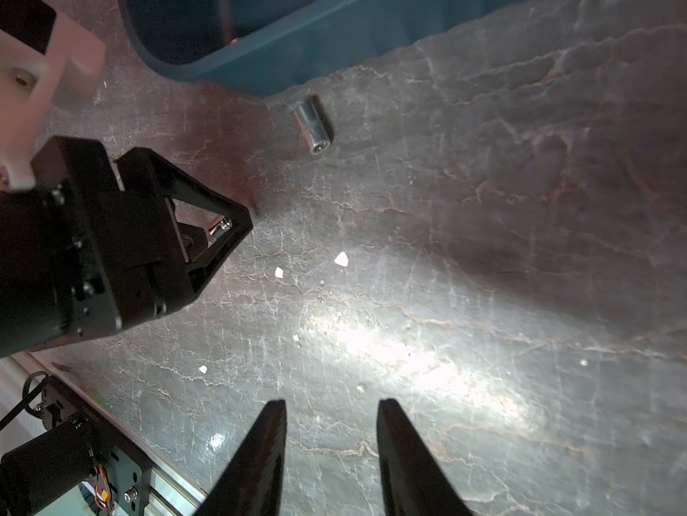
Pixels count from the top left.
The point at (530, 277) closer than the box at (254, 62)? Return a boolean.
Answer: false
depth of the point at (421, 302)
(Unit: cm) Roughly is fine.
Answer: 17
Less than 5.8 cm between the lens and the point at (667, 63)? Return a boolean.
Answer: false
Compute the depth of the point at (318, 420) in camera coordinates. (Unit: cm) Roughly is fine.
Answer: 20
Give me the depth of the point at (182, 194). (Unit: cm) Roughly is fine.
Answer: 14
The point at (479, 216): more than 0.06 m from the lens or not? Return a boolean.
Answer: true
